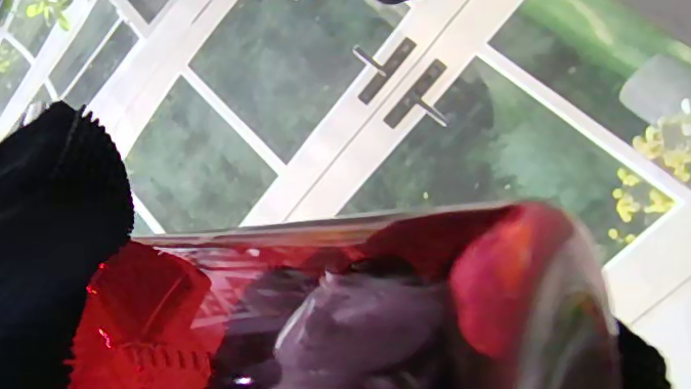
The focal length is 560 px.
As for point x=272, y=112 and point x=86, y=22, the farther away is point x=86, y=22.
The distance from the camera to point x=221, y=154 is 68.0 centimeters.
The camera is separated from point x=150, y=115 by 74.7 centimeters.
